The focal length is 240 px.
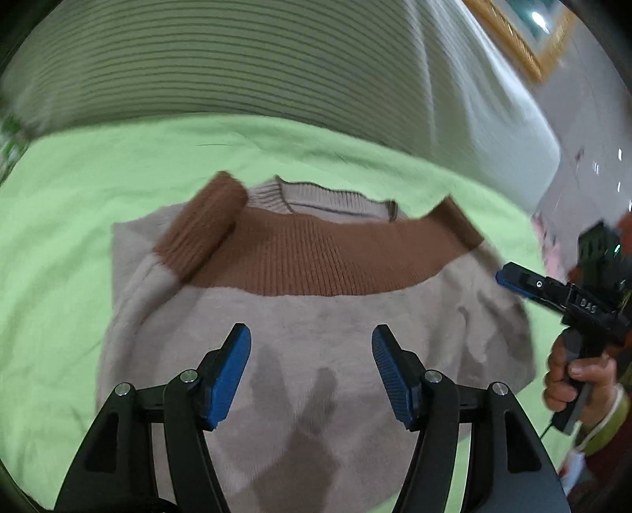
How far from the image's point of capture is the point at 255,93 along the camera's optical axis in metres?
0.205

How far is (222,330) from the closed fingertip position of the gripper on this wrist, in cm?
6.7

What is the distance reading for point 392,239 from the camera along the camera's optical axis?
0.241 metres

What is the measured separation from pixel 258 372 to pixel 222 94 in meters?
0.269

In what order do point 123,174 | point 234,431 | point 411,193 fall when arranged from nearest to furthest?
point 234,431 < point 123,174 < point 411,193

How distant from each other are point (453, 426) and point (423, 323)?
16.6 cm

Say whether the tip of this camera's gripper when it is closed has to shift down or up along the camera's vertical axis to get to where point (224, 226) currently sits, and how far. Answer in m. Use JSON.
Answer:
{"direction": "up", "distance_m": 0.063}

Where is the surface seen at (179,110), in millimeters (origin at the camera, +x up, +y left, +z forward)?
(175, 156, 207)

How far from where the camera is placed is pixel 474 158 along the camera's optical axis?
1.193 ft

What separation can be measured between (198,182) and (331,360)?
0.602ft

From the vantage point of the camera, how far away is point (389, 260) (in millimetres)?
226

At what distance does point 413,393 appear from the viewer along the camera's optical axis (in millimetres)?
67

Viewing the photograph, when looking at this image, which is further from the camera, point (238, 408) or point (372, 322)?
point (372, 322)

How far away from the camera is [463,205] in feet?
1.213

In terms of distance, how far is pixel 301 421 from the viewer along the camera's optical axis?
13.5cm

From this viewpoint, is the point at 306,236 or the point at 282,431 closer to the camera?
the point at 282,431

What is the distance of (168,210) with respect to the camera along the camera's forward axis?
0.173 m

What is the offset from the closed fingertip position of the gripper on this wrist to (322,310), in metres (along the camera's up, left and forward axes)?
(-0.002, -0.006, 0.051)

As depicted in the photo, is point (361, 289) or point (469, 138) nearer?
point (361, 289)

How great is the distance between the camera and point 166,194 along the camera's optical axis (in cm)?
17.8

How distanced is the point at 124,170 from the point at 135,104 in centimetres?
10.8

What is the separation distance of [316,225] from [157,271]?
0.138m

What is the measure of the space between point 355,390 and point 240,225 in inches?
6.19

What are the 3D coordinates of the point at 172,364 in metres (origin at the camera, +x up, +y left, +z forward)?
(-0.067, 0.093, 0.128)

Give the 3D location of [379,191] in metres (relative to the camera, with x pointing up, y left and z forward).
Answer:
(0.090, -0.083, 0.292)

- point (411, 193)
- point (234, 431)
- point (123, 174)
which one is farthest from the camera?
point (411, 193)

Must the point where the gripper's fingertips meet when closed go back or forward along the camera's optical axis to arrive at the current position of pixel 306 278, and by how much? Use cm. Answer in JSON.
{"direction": "forward", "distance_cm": 5.9}
